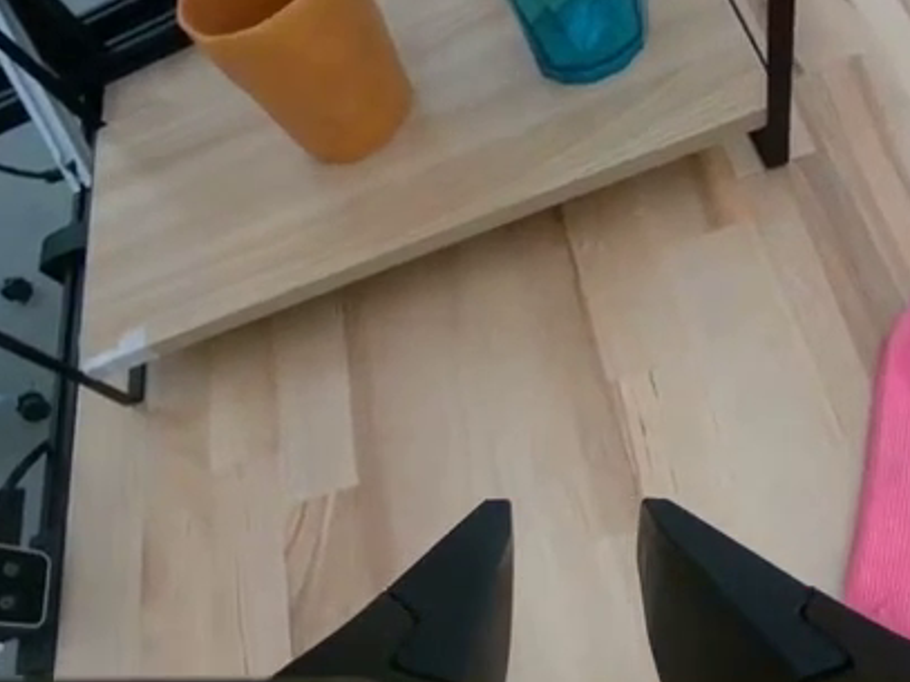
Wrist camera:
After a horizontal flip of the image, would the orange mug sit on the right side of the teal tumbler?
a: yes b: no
a
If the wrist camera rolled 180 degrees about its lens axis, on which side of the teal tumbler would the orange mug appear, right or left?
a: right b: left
a
